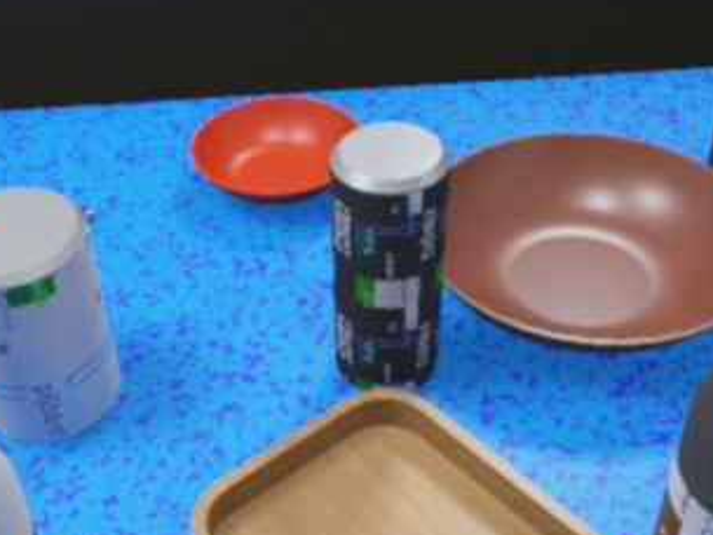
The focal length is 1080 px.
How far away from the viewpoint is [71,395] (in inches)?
20.18

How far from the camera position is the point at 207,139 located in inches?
27.49

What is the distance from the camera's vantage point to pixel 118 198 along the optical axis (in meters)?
0.688

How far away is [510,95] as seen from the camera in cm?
77.3

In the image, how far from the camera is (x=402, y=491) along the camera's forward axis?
0.504m

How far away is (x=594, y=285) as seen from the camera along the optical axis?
2.010 feet

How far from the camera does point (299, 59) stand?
91.8 cm

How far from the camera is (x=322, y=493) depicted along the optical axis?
1.648ft

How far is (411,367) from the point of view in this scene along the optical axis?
539 mm
